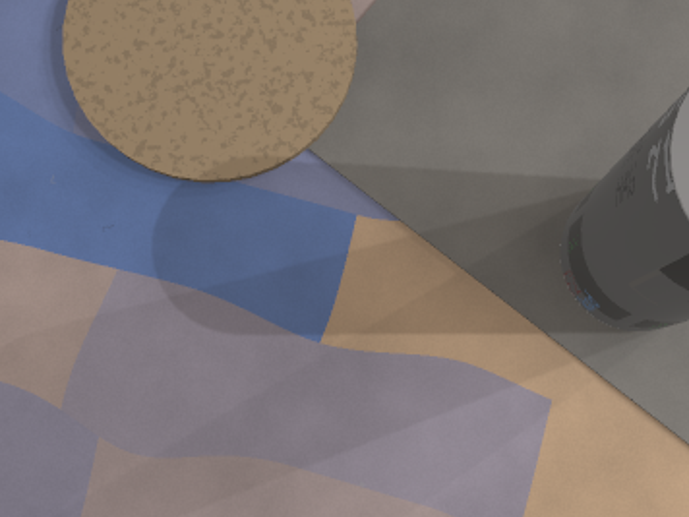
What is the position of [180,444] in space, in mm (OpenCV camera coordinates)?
(-54, 62, 323)

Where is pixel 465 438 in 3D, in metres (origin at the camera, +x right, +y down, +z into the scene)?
(0.041, 0.061, 0.320)

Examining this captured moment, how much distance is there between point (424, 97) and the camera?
0.337 meters

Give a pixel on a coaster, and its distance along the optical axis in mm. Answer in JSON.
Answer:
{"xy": [209, 41], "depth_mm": 339}

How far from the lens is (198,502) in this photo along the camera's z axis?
320 mm

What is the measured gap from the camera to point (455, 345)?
32.5 centimetres

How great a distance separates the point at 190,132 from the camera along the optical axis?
0.334 m

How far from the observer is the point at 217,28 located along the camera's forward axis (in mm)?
340

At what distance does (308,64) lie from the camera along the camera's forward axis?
33.6 centimetres

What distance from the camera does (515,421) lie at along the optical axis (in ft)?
1.050

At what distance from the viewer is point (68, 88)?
344 mm
